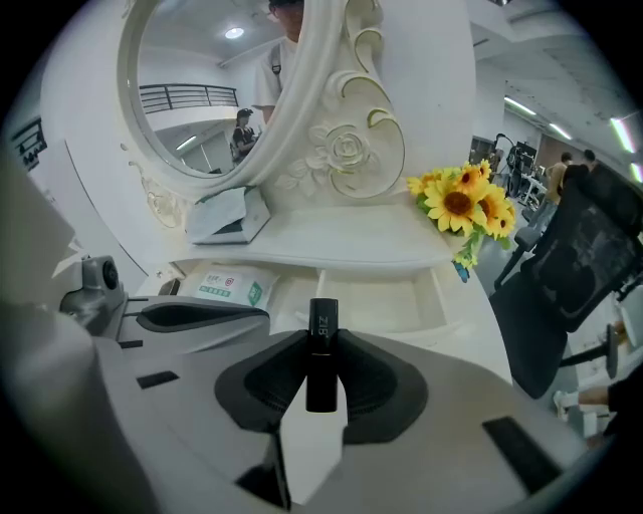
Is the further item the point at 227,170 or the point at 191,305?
the point at 227,170

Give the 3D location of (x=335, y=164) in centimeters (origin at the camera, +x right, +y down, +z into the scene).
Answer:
(1.7, -13.2, 19.7)

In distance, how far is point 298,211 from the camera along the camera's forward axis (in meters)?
0.279

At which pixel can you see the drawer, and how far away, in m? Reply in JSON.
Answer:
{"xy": [377, 302], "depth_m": 0.206}

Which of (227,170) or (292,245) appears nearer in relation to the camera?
(292,245)

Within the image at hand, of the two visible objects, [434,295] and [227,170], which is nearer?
[434,295]

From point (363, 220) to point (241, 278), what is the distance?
0.223 m

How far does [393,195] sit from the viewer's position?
0.754 feet

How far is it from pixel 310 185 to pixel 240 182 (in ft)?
0.413

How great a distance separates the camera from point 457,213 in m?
0.152

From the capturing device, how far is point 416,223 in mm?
202

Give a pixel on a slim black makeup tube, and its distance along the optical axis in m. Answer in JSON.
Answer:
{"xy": [322, 342], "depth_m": 0.101}

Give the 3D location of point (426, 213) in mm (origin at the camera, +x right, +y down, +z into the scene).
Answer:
(167, -70, 213)

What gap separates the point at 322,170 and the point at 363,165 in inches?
2.56

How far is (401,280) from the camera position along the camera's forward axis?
0.719 feet

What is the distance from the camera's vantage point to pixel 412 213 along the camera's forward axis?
22.1cm

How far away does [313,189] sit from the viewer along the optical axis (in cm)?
24.8

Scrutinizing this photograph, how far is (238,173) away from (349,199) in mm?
198

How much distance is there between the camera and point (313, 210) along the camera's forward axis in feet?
0.890
